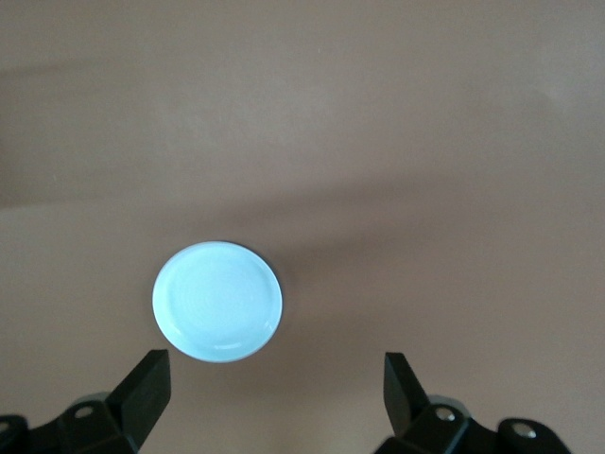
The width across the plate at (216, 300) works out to 18.9 centimetres.
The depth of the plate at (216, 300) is 54.4 centimetres.
